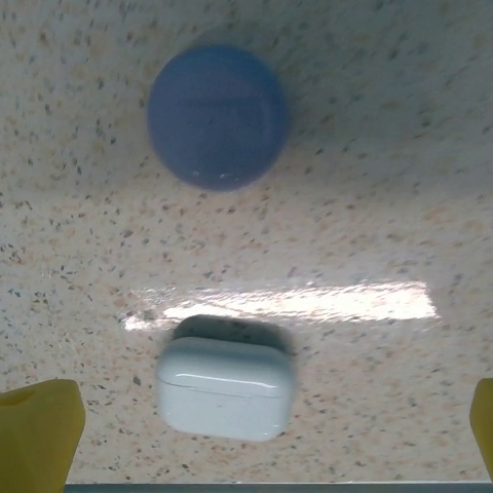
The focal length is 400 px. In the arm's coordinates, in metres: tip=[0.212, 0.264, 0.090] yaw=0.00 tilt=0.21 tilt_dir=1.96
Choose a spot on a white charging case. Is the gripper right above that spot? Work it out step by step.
White charging case: at (226, 389)
Where the gripper would land: (290, 283)
Offset right in the picture ≈ -0.025 m
Offset up in the picture ≈ -0.039 m
Picture right, in the arm's axes = (cos(yaw), sin(yaw)) = (cos(0.00), sin(0.00)) = (1.000, 0.000)
Picture up, in the arm's axes = (-sin(yaw), cos(yaw)) = (0.000, 1.000)
Move = offset right · picture right + offset up · picture up = -0.025 · (1.000, 0.000) + (-0.039) · (0.000, 1.000) = (-0.025, -0.039) m
Target = tip + move = (0.212, 0.264) + (-0.025, -0.039) = (0.187, 0.225) m
Distance to move = √((-0.025)² + (-0.039)²) = 0.046 m
Lined up (within 0.02 m)? 0.046 ≥ 0.02, so no
